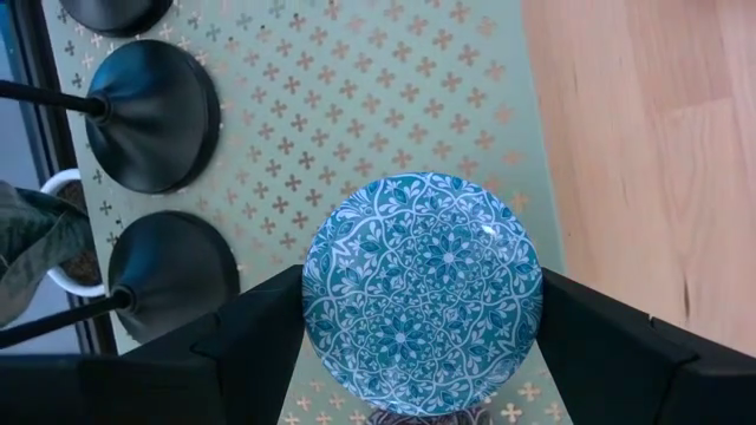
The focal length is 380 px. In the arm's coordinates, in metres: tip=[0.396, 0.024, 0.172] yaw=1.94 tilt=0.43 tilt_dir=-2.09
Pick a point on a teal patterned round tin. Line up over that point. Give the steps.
Teal patterned round tin: at (422, 293)
Going straight down, the gripper lands at: (416, 282)
Error right in the image ≈ 0.004 m
Error up in the image ≈ 0.001 m
Image right, in the arm's axes = (cos(yaw), sin(yaw)) = (cos(1.94), sin(1.94)) = (-0.361, 0.933)
Image up, in the arm's axes = (-sin(yaw), cos(yaw)) = (-0.933, -0.361)
Move = error right × image right + error up × image up = 0.004 × (-0.361, 0.933) + 0.001 × (-0.933, -0.361) = (-0.002, 0.003) m
New position = tip + move = (0.396, 0.024) + (-0.002, 0.003) = (0.394, 0.027) m
Length of the move = √((-0.002)² + 0.003²) = 0.004 m
Lined up before the move (within 0.02 m)? 0.004 < 0.02, so yes
